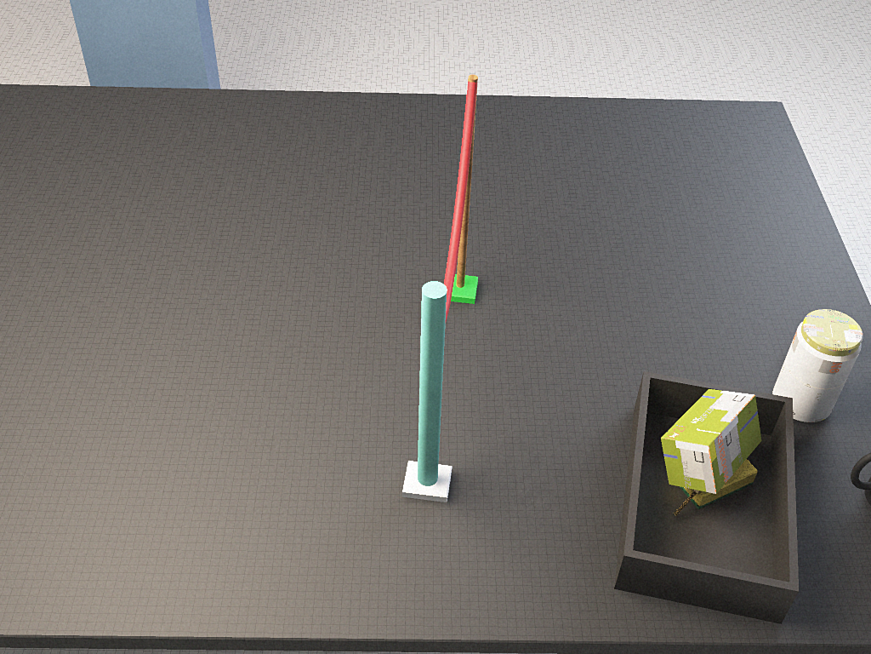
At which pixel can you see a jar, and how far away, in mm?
(819,364), 1349 mm

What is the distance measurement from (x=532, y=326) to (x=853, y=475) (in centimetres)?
50.0

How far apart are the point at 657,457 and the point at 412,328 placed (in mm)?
415

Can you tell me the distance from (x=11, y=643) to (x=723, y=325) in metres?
1.08

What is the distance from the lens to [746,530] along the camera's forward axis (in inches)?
51.20

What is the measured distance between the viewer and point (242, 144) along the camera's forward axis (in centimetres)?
186.8

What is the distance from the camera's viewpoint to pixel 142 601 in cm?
121.0

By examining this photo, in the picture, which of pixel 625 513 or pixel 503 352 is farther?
pixel 503 352

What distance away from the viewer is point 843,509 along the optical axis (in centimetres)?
133.1

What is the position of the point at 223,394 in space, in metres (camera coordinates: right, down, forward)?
(-0.302, 0.096, 1.441)

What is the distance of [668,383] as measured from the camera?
1.39 m

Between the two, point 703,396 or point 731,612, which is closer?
point 731,612

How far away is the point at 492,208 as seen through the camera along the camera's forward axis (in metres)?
1.76

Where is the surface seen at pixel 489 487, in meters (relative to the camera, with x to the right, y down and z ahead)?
(0.071, 0.212, 1.341)

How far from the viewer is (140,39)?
2.19 metres

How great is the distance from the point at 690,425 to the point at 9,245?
111.1 cm

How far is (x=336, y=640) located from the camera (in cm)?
118.4

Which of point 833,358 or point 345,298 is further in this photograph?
point 345,298
